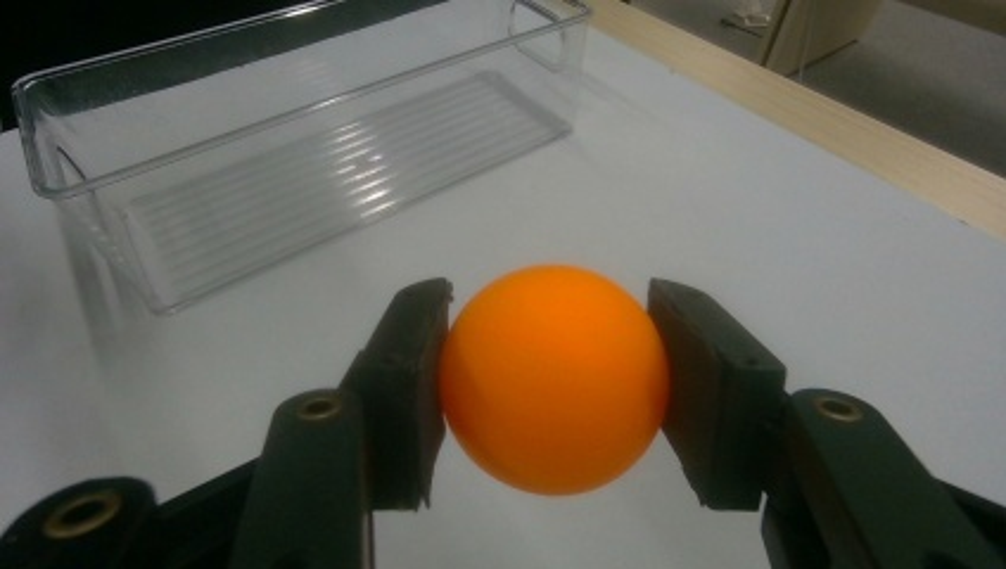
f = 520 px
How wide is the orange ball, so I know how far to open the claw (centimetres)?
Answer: 3.6 cm.
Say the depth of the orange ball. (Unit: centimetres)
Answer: 7.6 cm.
